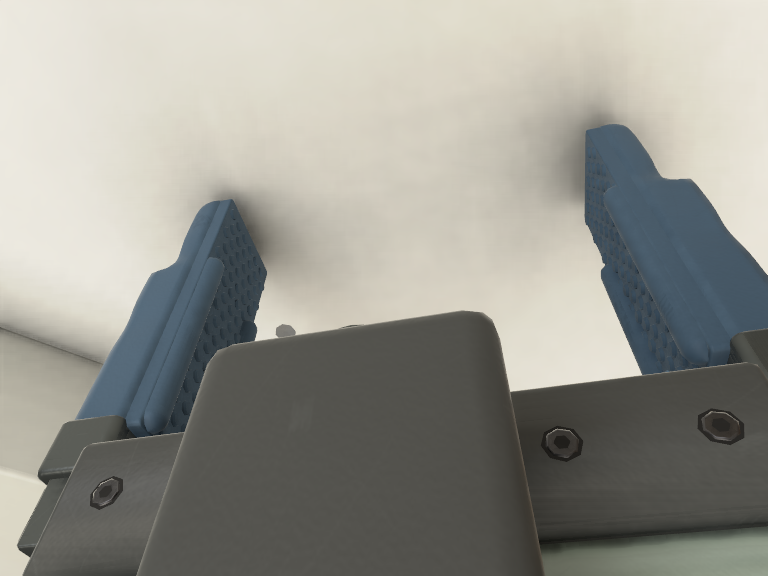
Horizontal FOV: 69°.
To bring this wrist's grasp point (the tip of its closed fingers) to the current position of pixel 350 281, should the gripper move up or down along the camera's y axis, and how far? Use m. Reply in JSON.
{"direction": "down", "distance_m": 0.020}

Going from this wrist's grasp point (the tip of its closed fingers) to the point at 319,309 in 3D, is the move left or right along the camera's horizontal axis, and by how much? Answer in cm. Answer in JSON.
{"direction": "left", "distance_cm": 3.0}

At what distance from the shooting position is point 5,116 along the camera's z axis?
14.7 centimetres

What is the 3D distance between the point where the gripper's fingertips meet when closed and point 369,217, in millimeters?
15

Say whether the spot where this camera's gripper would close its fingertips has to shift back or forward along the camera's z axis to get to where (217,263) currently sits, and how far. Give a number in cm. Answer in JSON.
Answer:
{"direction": "back", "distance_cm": 2.2}

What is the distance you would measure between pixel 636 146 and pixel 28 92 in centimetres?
15.1

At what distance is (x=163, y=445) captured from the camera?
0.080 meters

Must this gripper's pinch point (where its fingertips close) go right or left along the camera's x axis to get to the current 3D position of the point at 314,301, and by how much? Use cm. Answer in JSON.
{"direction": "left", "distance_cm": 3.1}

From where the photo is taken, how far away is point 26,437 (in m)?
0.180

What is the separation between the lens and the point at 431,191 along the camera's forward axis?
160 millimetres

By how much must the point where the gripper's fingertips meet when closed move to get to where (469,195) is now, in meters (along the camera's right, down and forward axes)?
(0.017, -0.004, 0.004)

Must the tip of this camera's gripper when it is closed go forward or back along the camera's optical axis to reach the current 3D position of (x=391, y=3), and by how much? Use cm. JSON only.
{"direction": "back", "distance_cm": 3.0}

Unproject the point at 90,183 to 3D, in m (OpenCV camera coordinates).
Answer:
(-0.084, -0.030, 0.160)

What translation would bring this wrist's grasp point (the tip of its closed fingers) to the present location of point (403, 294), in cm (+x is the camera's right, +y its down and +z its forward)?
(-0.1, 2.5, 3.0)

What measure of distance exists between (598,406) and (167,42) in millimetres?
126

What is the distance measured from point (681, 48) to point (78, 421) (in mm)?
153

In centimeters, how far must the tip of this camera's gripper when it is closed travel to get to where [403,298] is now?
4.0

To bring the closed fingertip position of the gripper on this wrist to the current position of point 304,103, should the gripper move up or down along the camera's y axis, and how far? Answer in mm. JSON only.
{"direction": "up", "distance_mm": 25}

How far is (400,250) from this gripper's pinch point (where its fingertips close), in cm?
2.1

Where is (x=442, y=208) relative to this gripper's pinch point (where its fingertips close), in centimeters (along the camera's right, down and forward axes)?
(1.0, -0.1, 0.7)
